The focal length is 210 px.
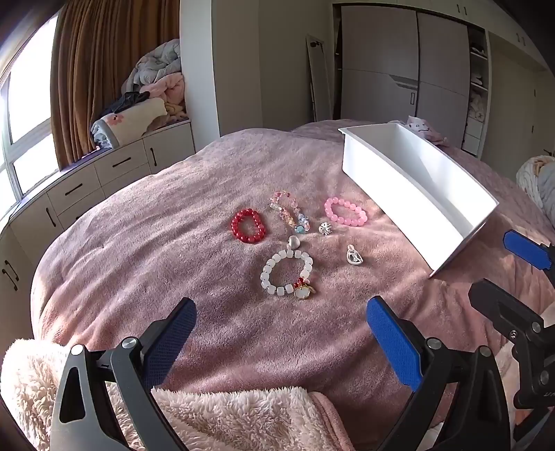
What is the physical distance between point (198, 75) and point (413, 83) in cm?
207.3

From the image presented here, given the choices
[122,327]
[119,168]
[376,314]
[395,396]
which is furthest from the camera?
[119,168]

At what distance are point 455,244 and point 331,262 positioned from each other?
170 millimetres

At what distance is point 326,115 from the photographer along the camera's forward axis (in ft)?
6.781

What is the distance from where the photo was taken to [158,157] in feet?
3.818

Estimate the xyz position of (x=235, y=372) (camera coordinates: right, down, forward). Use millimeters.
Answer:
(-39, 119, 160)

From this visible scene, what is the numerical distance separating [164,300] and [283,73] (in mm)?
1884

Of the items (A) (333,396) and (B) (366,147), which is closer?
(A) (333,396)

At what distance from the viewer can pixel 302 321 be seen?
8.11 inches

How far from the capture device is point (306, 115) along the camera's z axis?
1.848m

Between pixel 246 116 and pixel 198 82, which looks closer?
pixel 198 82

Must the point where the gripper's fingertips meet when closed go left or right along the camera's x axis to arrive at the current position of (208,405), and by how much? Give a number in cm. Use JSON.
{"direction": "left", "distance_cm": 5.4}

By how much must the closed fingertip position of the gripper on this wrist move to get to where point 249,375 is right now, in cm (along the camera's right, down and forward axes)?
(-2.6, 8.3, 2.6)

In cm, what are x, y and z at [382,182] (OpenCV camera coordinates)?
(17.1, -9.4, 31.7)

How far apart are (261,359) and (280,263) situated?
0.123 metres

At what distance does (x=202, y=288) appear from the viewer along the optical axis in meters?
0.227

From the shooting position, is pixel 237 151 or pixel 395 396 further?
pixel 237 151

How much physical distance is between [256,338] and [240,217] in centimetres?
19.8

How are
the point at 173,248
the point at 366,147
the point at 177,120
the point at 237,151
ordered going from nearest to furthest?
the point at 173,248, the point at 366,147, the point at 237,151, the point at 177,120

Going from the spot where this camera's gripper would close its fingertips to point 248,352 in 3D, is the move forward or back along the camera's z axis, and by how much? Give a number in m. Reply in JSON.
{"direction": "forward", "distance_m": 0.052}

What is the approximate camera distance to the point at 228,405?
0.121 m

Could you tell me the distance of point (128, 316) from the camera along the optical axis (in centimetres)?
18.7

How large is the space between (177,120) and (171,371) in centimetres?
154.1

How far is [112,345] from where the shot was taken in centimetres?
15.8

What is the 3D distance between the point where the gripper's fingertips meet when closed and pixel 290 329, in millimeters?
89

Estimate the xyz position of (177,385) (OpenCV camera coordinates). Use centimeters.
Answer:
(-9.4, 13.4, 14.4)

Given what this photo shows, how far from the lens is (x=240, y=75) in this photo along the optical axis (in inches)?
40.06
